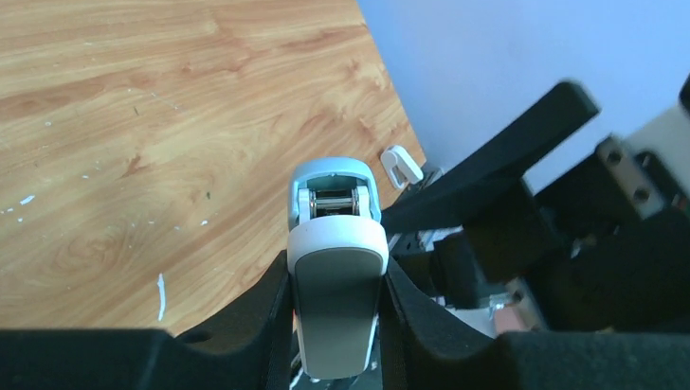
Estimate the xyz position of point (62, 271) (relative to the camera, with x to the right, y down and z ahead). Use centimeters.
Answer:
(-17.8, 4.8, 25.2)

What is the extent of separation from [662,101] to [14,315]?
0.790 m

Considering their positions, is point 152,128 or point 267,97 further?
point 267,97

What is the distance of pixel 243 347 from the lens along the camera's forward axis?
63mm

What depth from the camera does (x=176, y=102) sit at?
1.159ft

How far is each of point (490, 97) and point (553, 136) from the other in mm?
573

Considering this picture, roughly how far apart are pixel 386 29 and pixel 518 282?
0.624m

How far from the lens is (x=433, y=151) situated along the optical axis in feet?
2.632

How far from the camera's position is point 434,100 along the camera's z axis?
75.8cm

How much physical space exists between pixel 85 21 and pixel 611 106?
697 mm

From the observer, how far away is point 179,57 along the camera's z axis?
1.208 feet

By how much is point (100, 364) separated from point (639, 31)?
751 millimetres

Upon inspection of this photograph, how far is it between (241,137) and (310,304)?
30.8 centimetres

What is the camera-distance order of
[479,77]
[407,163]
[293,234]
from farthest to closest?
[479,77], [407,163], [293,234]

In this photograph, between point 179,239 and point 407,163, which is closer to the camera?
point 179,239

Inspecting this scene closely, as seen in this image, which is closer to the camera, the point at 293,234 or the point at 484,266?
the point at 293,234

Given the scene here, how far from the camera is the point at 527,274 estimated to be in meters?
0.215

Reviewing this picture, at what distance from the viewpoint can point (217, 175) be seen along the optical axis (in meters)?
0.369

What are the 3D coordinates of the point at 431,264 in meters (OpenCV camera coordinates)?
(0.108, 0.087, 0.511)

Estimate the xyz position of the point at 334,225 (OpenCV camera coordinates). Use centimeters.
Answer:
(-0.3, 0.8, 11.1)

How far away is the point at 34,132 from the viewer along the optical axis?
260 mm

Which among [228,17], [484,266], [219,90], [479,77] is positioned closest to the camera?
[484,266]

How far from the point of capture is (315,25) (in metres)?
0.566
